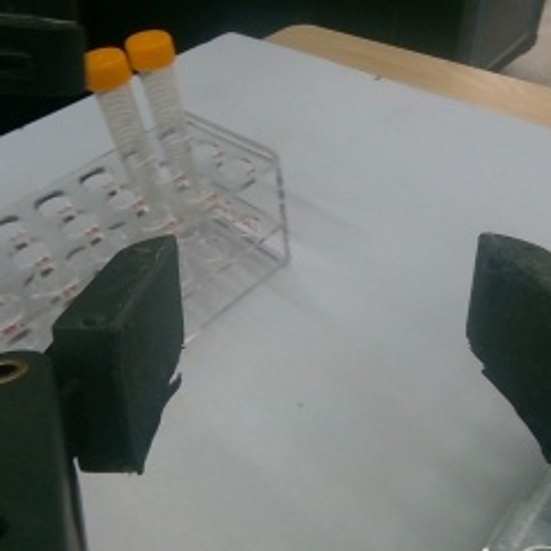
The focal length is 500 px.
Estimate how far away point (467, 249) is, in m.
0.28
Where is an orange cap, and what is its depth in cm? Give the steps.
Position in the image: (150, 51)
Edges: (130, 55), (172, 44)
Size in pixels = √((172 − 130)² + (55 − 44)²) = 43 px
Actual size ≈ 2.0 cm
Distance from the camera = focal length × actual size ÷ size in pixels = 500 × 2.0 ÷ 43 = 23.3 cm
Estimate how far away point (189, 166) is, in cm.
24.5
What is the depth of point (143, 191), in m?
0.23
